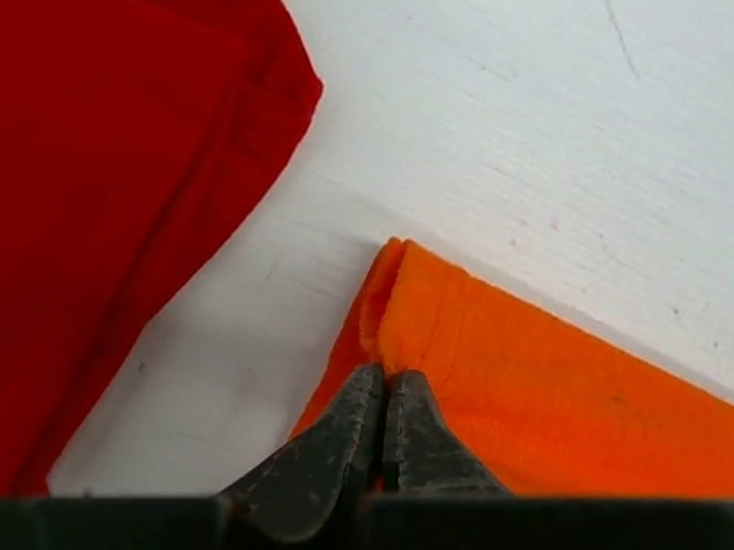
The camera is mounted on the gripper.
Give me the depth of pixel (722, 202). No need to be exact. Its depth is about 9 in.
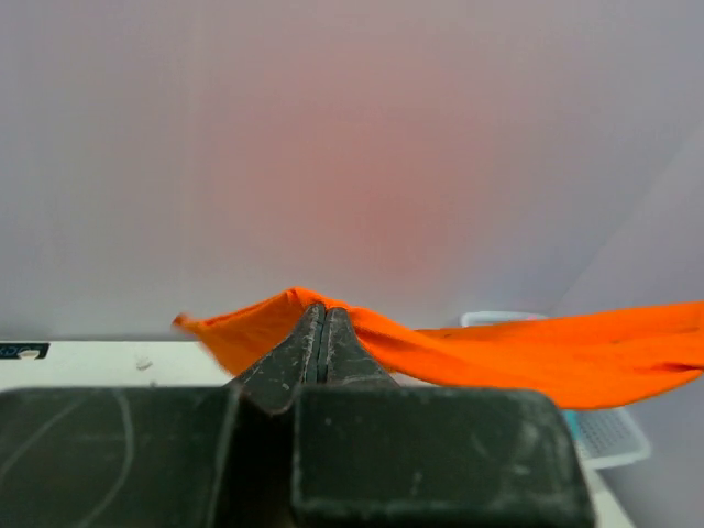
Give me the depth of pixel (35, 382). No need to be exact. Its depth is about 26 in.
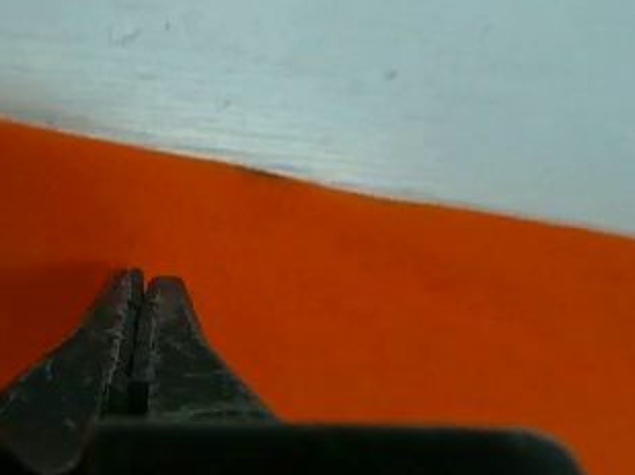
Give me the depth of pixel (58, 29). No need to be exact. Its depth is about 7 in.
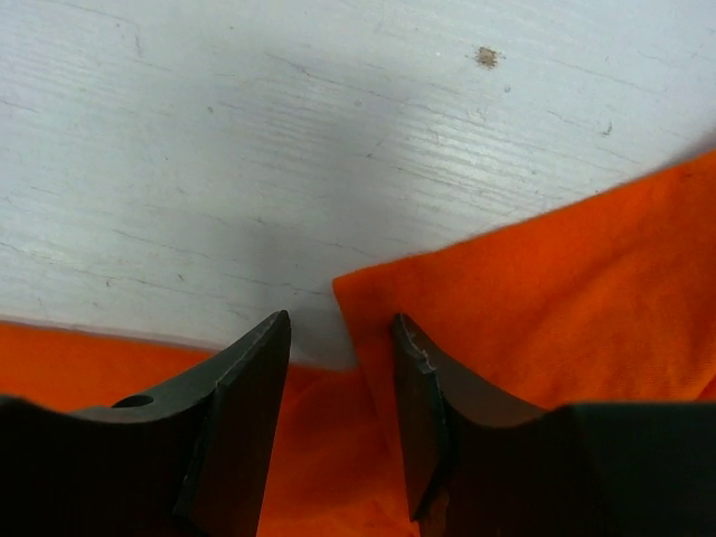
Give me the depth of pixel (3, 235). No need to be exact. Its depth is about 6 in.
